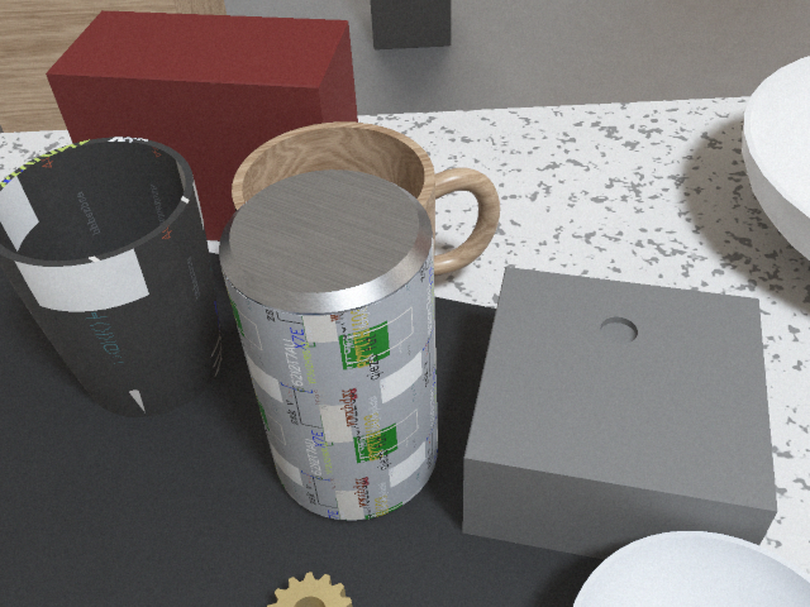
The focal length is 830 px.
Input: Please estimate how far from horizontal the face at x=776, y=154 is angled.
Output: 43 degrees
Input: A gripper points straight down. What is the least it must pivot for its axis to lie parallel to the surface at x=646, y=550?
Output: 19 degrees
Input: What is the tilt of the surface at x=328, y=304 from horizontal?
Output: 45 degrees
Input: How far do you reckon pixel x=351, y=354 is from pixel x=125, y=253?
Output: 9.7 centimetres
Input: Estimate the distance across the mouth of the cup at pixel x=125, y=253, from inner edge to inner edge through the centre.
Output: 7.2 centimetres
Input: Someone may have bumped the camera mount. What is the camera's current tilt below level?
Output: 45 degrees
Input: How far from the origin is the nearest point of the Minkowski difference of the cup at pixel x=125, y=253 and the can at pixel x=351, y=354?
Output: 3.7 centimetres
